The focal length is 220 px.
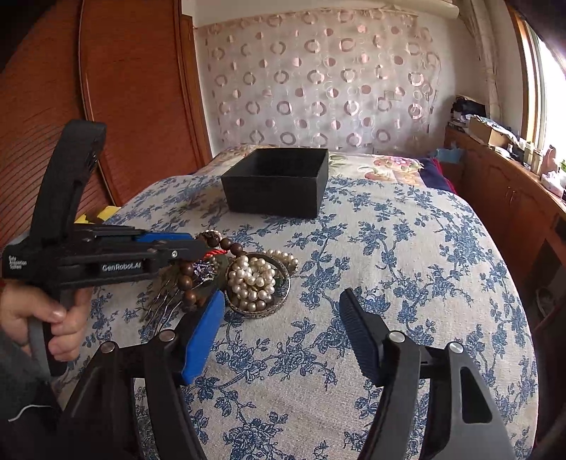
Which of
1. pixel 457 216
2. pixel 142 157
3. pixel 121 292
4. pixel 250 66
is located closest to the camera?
pixel 121 292

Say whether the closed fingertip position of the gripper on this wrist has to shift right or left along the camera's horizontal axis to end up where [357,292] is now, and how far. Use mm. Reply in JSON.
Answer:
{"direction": "right", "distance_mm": 66}

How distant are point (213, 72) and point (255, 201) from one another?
2290 millimetres

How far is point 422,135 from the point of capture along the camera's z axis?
1.568 m

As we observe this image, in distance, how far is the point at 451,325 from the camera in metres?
0.135

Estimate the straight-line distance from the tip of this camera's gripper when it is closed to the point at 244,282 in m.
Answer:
0.060

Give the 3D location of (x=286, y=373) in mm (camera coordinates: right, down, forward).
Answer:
(3, 94, 132)

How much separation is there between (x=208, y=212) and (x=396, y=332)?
298 millimetres

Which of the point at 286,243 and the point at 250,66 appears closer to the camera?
the point at 286,243

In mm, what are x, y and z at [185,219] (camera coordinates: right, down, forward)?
(-144, -28, 305)

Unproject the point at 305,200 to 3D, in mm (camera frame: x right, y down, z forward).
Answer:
(29, -46, 258)

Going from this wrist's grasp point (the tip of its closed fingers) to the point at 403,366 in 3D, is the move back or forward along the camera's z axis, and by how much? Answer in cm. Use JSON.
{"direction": "back", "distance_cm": 7.3}

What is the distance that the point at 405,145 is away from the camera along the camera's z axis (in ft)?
5.554

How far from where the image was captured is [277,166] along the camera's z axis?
36.3 cm

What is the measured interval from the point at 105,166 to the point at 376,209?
102.2cm

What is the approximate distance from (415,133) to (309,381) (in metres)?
2.190

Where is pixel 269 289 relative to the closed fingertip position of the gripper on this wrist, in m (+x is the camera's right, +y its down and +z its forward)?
(-0.011, 0.005, 0.048)

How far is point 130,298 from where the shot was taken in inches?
7.54

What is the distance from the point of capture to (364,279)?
189mm

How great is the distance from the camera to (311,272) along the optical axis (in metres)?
0.205

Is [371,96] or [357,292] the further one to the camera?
[371,96]

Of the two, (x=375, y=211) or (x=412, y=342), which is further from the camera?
(x=375, y=211)

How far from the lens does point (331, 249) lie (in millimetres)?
227

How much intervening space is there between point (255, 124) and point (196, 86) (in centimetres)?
80.5

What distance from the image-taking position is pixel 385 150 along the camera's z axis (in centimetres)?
181.7

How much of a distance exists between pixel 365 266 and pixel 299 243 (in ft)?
0.254

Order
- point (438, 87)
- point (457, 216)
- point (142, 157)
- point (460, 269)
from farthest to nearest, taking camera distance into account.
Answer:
point (438, 87) > point (142, 157) > point (457, 216) > point (460, 269)
